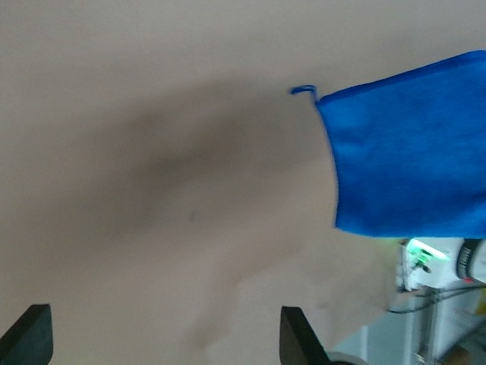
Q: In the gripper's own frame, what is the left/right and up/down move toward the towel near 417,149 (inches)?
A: 9.8 in right, 3.0 in up
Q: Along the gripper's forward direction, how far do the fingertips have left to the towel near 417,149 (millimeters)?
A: 250 mm
